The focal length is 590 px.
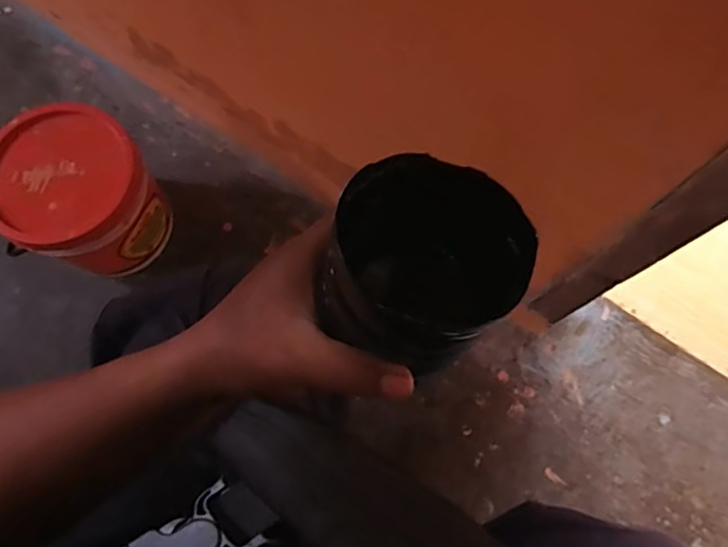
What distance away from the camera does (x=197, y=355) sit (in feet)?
1.03

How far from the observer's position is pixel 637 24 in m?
0.32

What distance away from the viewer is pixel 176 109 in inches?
38.33

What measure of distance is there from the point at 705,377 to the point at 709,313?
0.322ft

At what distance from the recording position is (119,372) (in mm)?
334

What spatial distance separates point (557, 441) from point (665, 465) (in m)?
0.15

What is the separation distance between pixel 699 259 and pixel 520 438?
0.38 metres

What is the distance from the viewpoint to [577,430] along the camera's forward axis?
33.38 inches

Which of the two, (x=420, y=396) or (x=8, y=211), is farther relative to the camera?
(x=420, y=396)

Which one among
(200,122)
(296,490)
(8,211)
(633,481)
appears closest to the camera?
(296,490)

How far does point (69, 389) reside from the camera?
0.34 m

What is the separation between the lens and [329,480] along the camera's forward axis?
10.78 inches

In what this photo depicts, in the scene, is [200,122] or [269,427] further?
[200,122]

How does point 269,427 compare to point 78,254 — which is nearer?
point 269,427

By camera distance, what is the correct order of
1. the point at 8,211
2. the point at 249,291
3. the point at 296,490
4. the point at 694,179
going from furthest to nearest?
1. the point at 8,211
2. the point at 694,179
3. the point at 249,291
4. the point at 296,490

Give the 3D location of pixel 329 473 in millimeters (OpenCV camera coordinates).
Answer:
(-16, 92, 275)

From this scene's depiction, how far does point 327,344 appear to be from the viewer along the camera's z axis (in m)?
0.30

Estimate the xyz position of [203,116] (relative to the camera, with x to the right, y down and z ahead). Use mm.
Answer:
(-260, -254, 946)

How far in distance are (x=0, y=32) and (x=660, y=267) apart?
1189 mm

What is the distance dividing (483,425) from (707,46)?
0.65 metres

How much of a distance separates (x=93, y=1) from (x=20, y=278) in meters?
0.42

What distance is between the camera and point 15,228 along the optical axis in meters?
0.73

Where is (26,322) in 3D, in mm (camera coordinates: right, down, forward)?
(-518, 74, 917)
